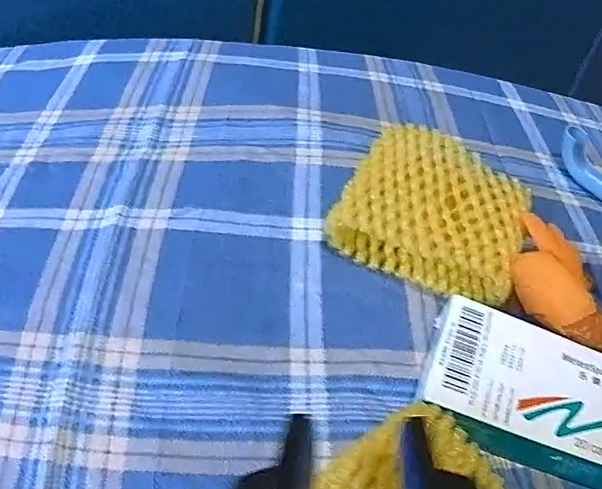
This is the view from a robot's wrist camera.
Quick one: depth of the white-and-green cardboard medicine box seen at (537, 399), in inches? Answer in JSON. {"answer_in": 6.3}
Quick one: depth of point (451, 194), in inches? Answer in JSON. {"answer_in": 8.8}
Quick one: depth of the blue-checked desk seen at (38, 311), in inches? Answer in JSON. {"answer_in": 7.3}
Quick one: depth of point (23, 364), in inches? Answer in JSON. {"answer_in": 6.7}
